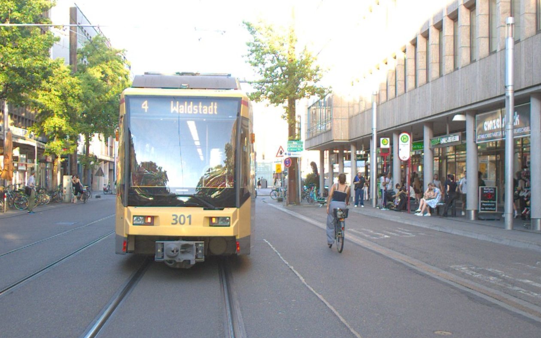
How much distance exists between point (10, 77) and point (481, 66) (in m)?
18.1

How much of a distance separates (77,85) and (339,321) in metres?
35.4

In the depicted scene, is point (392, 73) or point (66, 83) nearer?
point (392, 73)

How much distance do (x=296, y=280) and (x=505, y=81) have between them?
13.6 m

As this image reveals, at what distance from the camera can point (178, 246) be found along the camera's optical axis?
33.6 ft

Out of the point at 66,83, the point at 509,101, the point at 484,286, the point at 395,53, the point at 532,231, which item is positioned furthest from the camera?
the point at 66,83

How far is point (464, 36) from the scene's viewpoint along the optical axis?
83.8ft

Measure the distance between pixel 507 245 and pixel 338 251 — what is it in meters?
4.24

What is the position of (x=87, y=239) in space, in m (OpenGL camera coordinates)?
(-4.84, -1.80, -18.18)

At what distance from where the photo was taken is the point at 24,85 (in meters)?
27.7

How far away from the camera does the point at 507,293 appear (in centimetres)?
1041

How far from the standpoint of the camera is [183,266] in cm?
1084

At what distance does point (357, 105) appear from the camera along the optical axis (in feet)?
145

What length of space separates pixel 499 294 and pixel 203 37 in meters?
13.7

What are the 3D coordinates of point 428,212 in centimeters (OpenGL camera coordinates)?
(645, -170, -2860)

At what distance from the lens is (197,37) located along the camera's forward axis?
78.7 feet

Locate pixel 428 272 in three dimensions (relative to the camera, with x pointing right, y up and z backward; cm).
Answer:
(284, -178, -1261)

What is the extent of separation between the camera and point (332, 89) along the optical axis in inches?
1694

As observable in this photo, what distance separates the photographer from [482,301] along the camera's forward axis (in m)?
9.56

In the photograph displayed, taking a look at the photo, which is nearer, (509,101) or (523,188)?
(509,101)

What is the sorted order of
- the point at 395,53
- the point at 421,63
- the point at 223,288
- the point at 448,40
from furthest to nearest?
the point at 395,53, the point at 421,63, the point at 448,40, the point at 223,288

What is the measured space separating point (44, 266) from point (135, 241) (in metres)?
2.59
